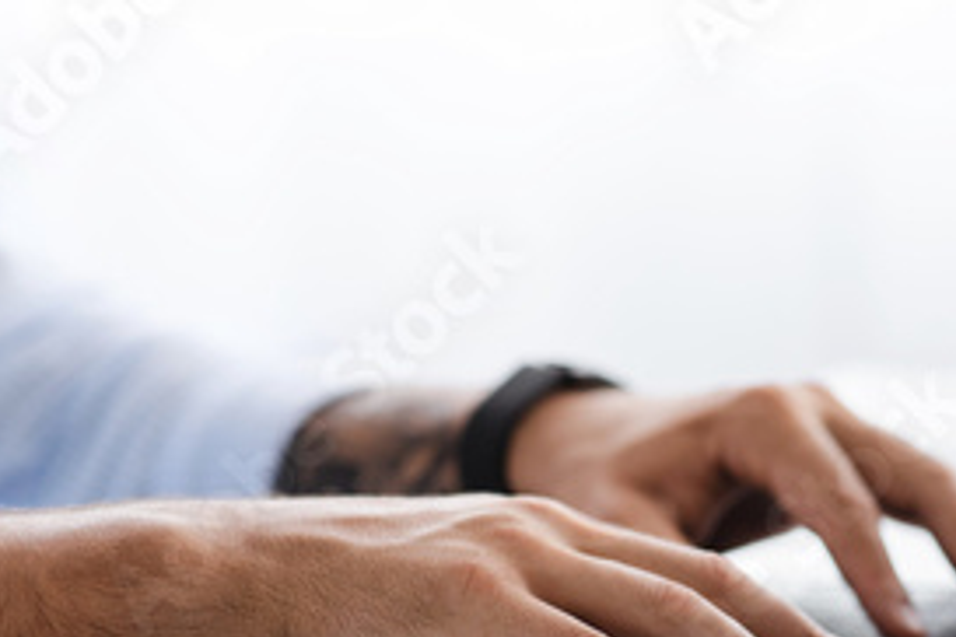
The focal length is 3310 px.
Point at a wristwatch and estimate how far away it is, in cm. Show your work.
Position in the image: (506, 421)
Opposite edges: (463, 488), (565, 369)
Size in the image = √((565 - 463)² + (488 - 369)²) = 157 px
True size ≈ 6.1 cm
Distance = focal length · true size / size in the image = 3310 · 6.1 / 157 = 128.6 cm
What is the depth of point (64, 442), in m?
1.44
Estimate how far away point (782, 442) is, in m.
1.17
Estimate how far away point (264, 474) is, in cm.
134.2
